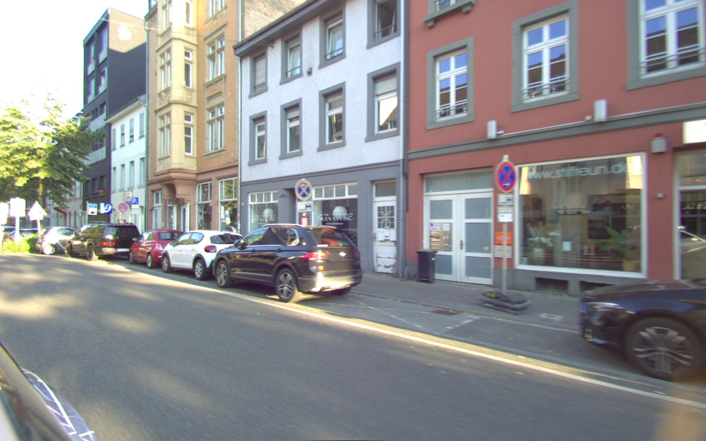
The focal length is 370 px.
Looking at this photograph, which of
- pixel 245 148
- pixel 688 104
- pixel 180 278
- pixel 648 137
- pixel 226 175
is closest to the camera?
pixel 688 104

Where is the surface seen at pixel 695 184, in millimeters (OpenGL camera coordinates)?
(6837, 667, -7199)

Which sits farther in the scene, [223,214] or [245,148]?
[223,214]

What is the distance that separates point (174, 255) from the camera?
1202 centimetres

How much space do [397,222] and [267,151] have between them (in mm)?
7486

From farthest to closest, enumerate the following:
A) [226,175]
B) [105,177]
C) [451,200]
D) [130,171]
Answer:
[105,177]
[130,171]
[226,175]
[451,200]

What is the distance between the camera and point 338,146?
1305 centimetres

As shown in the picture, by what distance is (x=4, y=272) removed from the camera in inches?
493

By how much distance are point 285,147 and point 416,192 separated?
22.3 feet

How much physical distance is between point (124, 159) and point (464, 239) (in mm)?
28402

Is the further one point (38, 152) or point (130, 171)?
point (130, 171)

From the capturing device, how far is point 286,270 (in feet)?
25.1

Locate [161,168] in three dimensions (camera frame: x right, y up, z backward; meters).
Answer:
(-10.42, 2.78, -20.60)

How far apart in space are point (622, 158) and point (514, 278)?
3566mm

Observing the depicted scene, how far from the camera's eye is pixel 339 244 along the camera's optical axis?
7.97 metres

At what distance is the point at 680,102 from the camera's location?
6.97 metres

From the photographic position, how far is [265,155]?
18.1 m

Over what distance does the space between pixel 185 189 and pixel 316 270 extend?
51.6 ft

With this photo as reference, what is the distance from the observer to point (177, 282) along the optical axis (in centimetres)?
1042

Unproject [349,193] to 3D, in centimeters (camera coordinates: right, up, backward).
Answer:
(7, 88, -1281)

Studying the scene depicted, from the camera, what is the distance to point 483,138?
9459 mm

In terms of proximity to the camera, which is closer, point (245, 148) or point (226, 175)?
point (245, 148)

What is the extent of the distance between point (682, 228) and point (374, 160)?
7.68 meters
